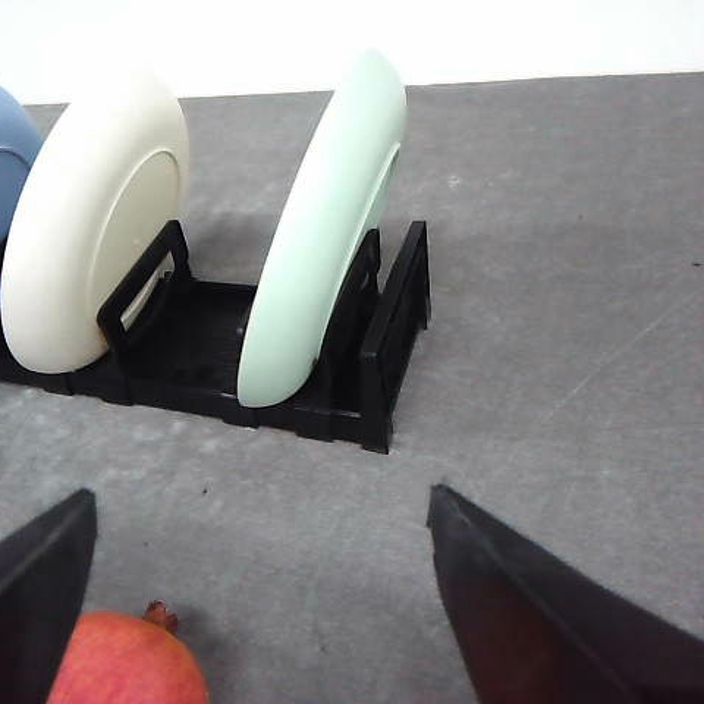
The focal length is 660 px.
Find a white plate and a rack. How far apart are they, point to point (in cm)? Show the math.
White plate: pixel (106, 184), depth ≈ 35.5 cm
Rack: pixel (175, 360), depth ≈ 46.0 cm
Difference in the image plane ≈ 9.8 cm
Depth difference = 46.0 - 35.5 = 10.5 cm
Distance = √(difference in the image plane² + depth difference²) = √(9.8² + 10.5²) = 14.4 cm
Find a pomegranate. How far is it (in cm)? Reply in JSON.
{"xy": [122, 659], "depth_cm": 25.0}
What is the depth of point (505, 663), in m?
0.094
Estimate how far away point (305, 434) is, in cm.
39.0
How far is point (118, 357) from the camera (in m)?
0.420
